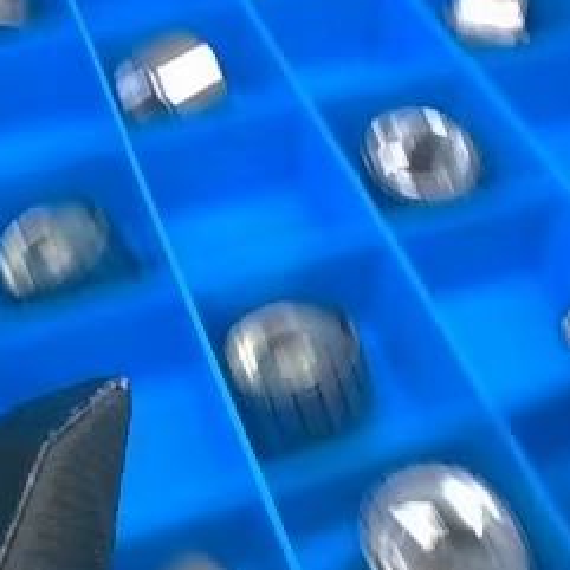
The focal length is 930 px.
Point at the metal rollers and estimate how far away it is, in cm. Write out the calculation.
Location: (289, 370)
Opposite edges: (276, 303), (321, 438)
Span in the image = sqrt((321 - 276)**2 + (438 - 303)**2) = 142 px
Actual span ~ 3.5 cm
Distance = focal length * actual span / span in the image = 930 * 3.5 / 142 = 22.9 cm
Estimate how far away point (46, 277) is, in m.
0.233
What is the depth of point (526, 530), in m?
0.190
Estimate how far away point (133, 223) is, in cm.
25.0
